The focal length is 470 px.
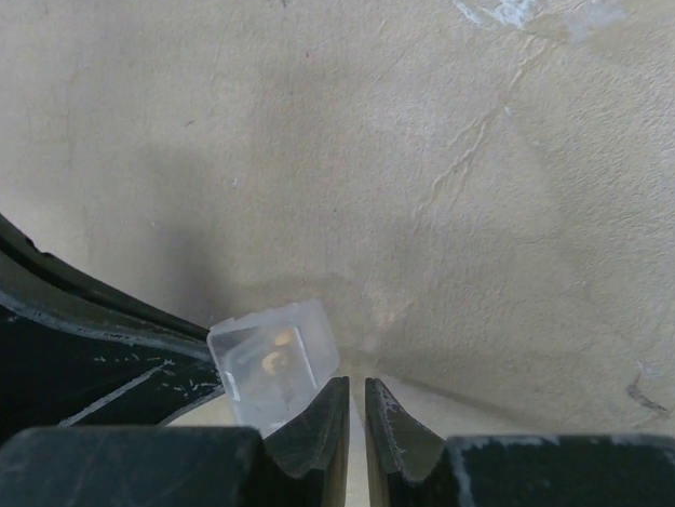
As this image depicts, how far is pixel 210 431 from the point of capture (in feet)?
0.109

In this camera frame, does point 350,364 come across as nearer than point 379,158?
No

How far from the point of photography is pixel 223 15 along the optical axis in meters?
0.162

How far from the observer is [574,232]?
0.125m

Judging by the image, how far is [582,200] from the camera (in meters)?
0.122

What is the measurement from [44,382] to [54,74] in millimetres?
140

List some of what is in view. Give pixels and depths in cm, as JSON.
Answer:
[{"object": "case", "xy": [273, 361], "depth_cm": 16.8}]

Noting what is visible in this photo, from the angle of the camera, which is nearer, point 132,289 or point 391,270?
point 391,270

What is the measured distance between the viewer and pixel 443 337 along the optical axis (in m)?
0.149

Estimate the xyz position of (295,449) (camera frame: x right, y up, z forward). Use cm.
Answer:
(-0.7, -3.5, 8.3)

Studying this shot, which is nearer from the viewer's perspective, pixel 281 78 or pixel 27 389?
pixel 27 389

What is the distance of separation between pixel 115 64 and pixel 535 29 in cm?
15.7

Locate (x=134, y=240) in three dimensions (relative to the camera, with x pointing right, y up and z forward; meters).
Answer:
(-0.087, 0.005, 0.206)

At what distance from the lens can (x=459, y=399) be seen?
0.150 meters

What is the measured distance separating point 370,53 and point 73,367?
0.416 ft

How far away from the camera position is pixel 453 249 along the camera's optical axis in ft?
0.464

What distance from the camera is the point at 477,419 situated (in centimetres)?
14.9

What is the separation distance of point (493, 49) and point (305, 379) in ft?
0.393
